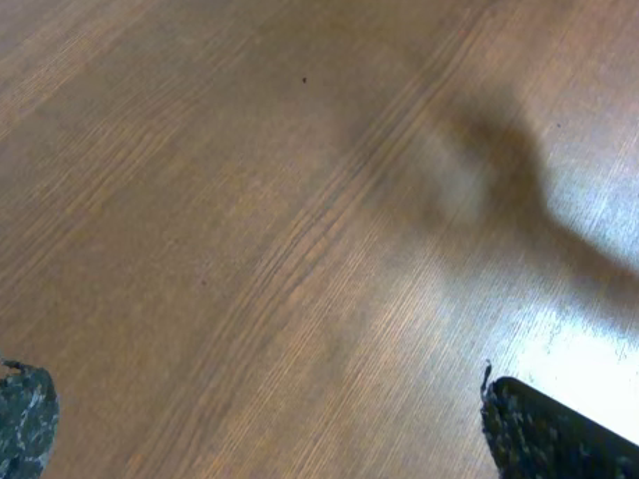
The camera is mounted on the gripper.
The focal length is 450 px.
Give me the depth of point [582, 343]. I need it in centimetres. The depth is 37 centimetres.
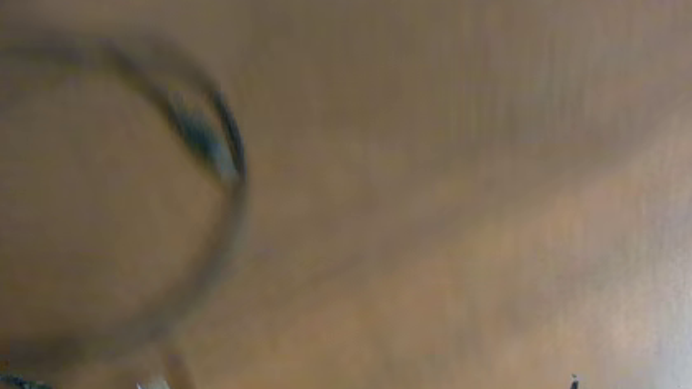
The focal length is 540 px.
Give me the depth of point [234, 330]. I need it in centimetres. The depth is 23 centimetres.
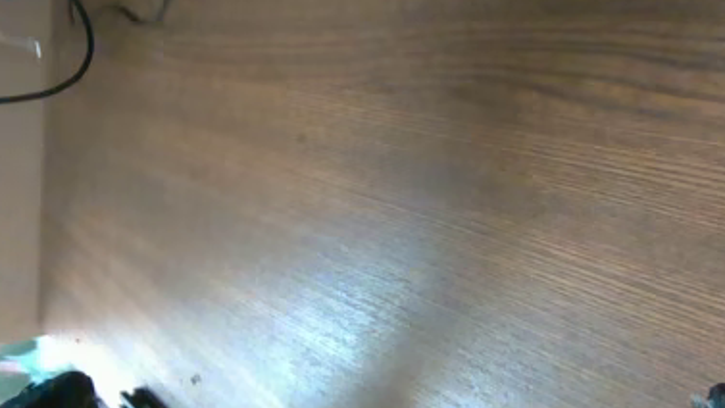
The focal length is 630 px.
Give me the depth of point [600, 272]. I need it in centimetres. The depth is 26 centimetres.
